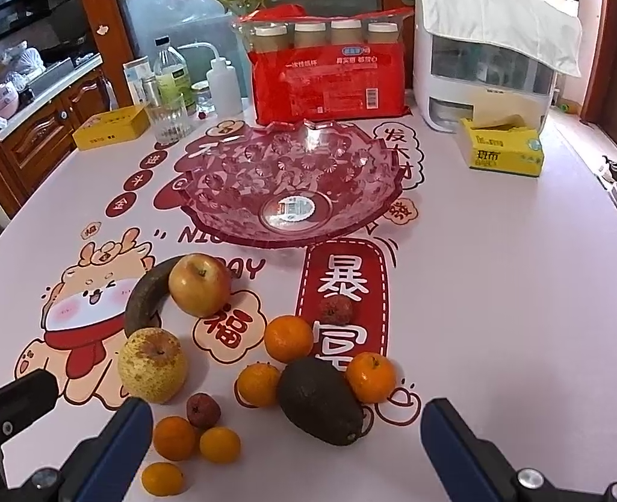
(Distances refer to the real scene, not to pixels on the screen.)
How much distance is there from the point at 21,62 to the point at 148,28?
117.7 cm

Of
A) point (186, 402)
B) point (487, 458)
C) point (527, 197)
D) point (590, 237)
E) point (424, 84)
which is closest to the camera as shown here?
point (487, 458)

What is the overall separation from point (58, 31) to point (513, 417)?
9.386 feet

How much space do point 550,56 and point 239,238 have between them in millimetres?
578

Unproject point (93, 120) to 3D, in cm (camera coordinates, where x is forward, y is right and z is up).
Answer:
(75.2, -51.6, 33.7)

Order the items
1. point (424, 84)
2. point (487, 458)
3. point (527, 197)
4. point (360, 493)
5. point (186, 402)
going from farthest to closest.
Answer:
point (424, 84) → point (527, 197) → point (186, 402) → point (360, 493) → point (487, 458)

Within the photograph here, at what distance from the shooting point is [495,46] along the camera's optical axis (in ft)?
1.598

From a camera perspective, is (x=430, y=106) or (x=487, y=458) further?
(x=430, y=106)

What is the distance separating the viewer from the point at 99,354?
35.5cm

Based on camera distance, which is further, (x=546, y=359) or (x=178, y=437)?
(x=546, y=359)

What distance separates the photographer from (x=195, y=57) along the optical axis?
71.7cm

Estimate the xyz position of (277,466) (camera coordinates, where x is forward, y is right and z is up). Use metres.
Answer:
(0.269, -0.025, -0.179)

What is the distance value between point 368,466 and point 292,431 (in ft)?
0.238

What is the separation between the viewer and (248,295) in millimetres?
400

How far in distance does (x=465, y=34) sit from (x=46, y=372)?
2.074 ft

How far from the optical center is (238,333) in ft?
1.198

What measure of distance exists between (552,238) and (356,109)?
0.413 metres

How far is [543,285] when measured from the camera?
381mm

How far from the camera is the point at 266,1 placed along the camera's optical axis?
66.8cm

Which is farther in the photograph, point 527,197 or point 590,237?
point 527,197

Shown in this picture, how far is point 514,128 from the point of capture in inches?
20.35

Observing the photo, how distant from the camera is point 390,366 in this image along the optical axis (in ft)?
0.973

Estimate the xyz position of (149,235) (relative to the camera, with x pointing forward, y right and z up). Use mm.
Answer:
(487, -223, 26)
